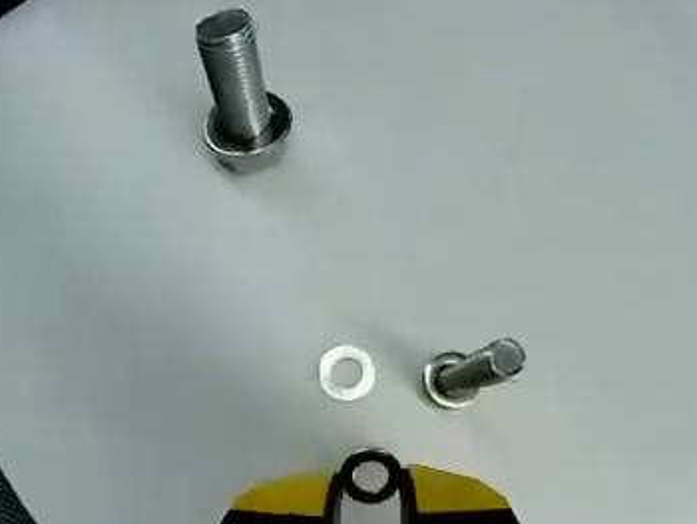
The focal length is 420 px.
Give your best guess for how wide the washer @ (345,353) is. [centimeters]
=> 1.9 centimeters
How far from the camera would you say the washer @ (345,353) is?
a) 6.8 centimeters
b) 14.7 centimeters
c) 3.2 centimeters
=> b
